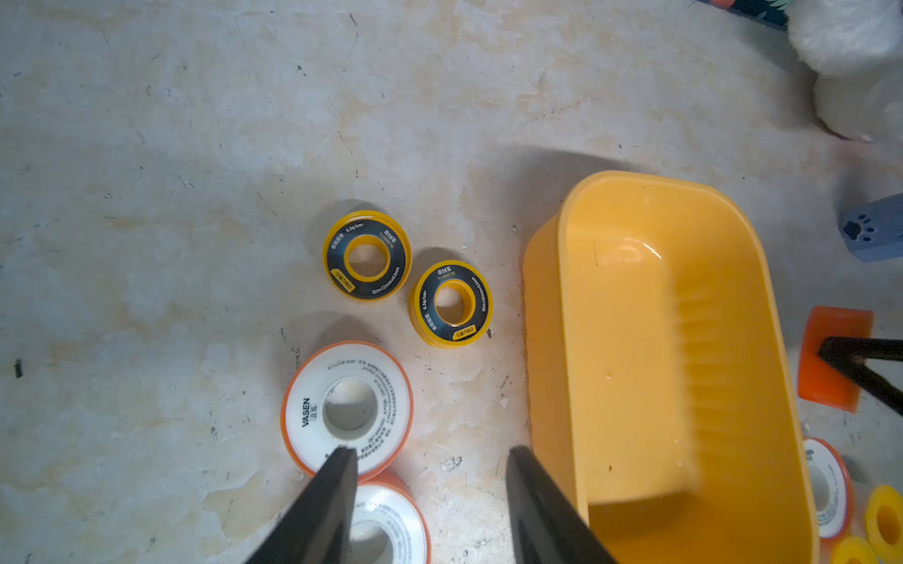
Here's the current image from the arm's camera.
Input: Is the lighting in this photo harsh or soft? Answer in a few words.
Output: Soft, with diffuse shadows
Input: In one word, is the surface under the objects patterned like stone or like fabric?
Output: Stone
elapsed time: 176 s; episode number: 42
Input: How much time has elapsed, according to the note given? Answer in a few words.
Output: 176 s
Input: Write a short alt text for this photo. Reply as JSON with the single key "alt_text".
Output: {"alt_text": "Overhead view of a yellow bin beside several round rolls on a pale, mottled surface, with dark gripper fingers at the bottom edge."}
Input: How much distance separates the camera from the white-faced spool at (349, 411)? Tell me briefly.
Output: 7.9 in from the camera.
